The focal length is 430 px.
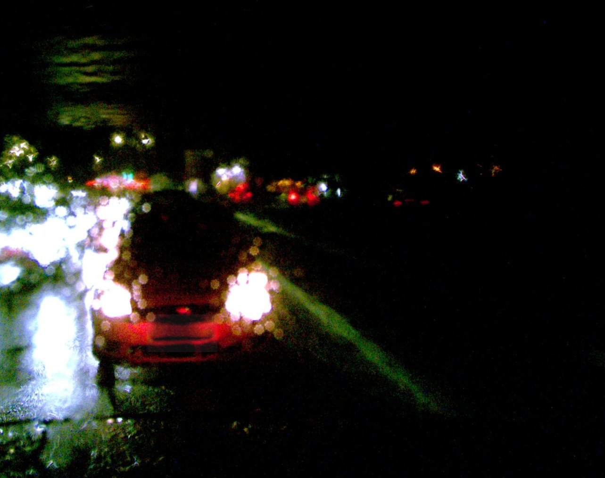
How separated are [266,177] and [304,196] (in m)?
44.0

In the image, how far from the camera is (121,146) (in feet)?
238

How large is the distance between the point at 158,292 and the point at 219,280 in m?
0.61

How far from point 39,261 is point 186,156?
33966 mm

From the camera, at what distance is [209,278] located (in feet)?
13.4

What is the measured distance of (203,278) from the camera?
160 inches

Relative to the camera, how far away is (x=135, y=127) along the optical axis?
68.4 feet

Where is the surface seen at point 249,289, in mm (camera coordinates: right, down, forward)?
(-477, 459, 3976)

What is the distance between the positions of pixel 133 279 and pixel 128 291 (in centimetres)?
23

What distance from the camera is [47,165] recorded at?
65.3 m

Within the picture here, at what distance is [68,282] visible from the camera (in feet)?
24.8

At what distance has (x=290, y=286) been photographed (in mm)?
7098

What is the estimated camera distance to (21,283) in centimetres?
716

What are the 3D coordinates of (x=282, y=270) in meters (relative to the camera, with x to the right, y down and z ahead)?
(-0.38, 0.59, 8.24)

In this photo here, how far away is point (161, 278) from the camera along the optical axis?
3.90 meters

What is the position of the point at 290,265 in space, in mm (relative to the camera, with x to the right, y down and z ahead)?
(-250, 524, 8922)

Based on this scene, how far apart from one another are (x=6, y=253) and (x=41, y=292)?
42.2 inches

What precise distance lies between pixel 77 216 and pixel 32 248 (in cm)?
305
